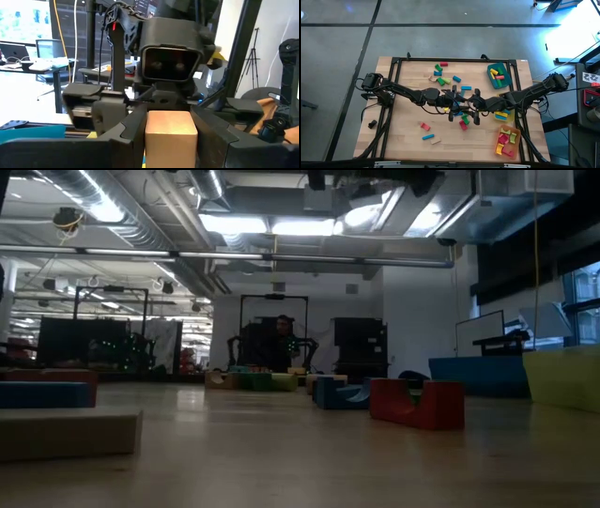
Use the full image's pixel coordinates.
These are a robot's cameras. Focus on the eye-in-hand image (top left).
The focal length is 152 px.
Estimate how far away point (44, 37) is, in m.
2.793
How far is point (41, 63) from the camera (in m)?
1.684
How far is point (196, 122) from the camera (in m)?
0.088
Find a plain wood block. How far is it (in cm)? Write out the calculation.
Location: (170, 136)
Edges: (145, 139), (197, 139)
Apparent span = 197 - 145 = 52 px
Physical span ≈ 2.9 cm
Depth = focal length · physical span / apparent span = 152 · 2.9 / 52 = 8.5 cm
